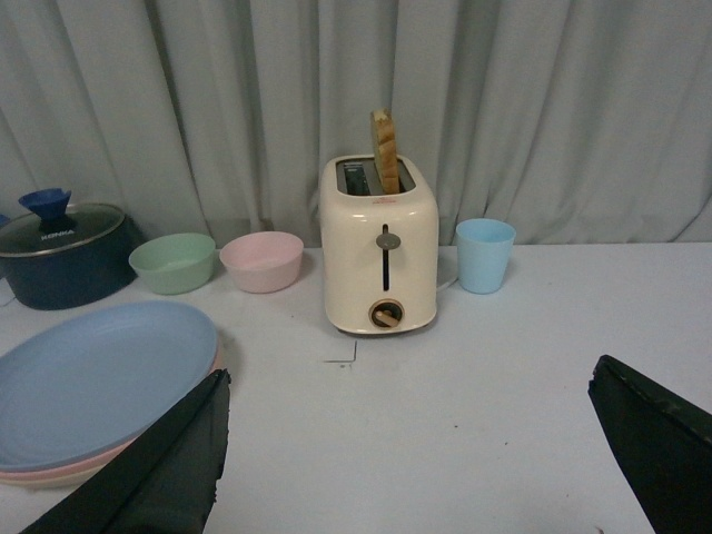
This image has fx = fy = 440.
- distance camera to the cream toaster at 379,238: 43.7 cm
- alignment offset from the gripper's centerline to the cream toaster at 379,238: right 1.4 cm, down 12.0 cm
